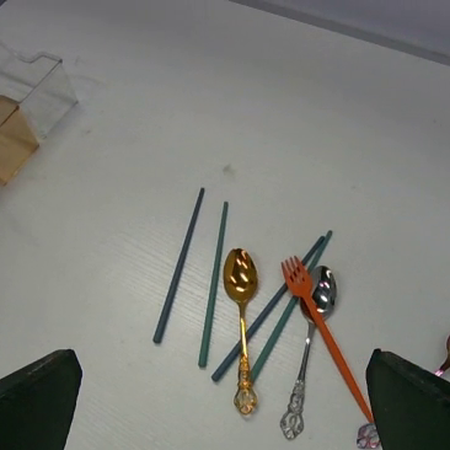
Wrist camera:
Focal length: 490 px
(1) Which way, right or left, is the wrong direction to pan the camera to centre the orange-red plastic fork @ (295,276)?
Solution: left
(2) Suppose a camera move to centre the silver spoon @ (323,282) is too small. Which side of centre will the silver spoon @ (323,282) still be on, right or left?
Solution: right
(3) Which vertical line of a 3x3 composition grid lies farther from the silver spoon @ (323,282): left or right?
Solution: left
(4) If the gripper is at the image centre, which way, right or left, must it move in the image to reach the orange-red plastic fork @ (295,276)?
Solution: right
